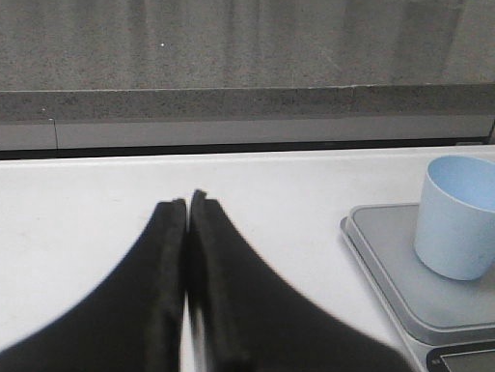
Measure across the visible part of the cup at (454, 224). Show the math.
Actual span ≈ 10.2 cm
Opposite edges: (454, 155), (454, 279)
Span in pixels = 279 - 155 = 124 px
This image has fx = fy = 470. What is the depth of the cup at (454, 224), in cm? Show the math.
Depth = focal length * actual span / span in pixels = 470 * 10.2 / 124 = 38.7 cm
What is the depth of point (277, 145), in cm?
63.5
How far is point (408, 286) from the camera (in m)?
0.391
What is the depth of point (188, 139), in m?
0.616
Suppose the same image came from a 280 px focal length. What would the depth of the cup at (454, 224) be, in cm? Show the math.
Depth = focal length * actual span / span in pixels = 280 * 10.2 / 124 = 23.0 cm
